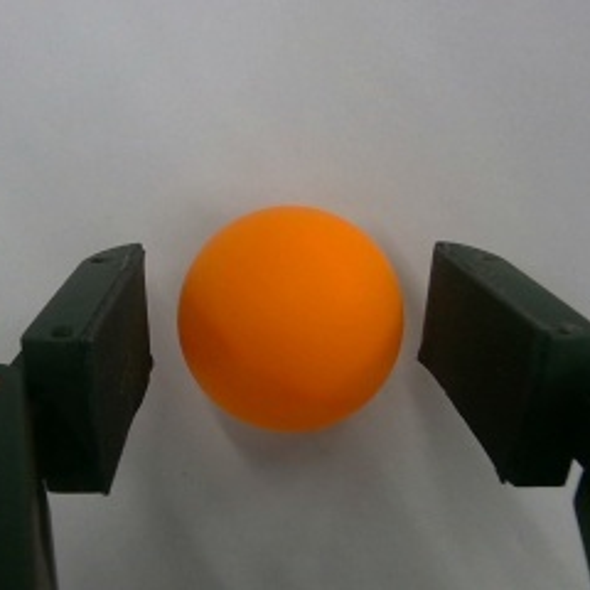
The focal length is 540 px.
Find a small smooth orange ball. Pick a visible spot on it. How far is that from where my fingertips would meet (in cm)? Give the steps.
Where the fingertips would meet: at (291, 336), depth ≈ 11.2 cm
Small smooth orange ball: at (291, 301), depth ≈ 8.2 cm
Forward = object depth − fingertip depth = 8.2 − 11.2 = -3.0 cm
Right of the fingertips ≈ -0.2 cm
Down from the fingertips ≈ -0.8 cm
Distance = √(forward² + right² + down²) = √((-3.0)² + (-0.2)² + (-0.8)²) = 3.1 cm
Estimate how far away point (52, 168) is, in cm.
11.8
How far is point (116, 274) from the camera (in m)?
0.087
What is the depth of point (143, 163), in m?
0.118
